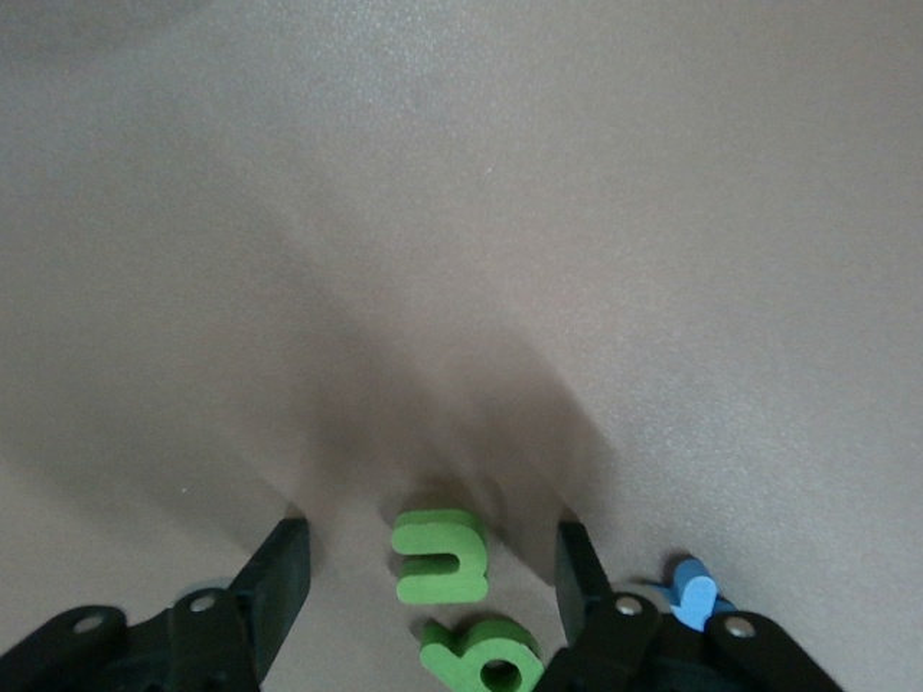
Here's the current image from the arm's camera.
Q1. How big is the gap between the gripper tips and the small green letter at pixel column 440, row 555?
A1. I estimate 1.5 centimeters.

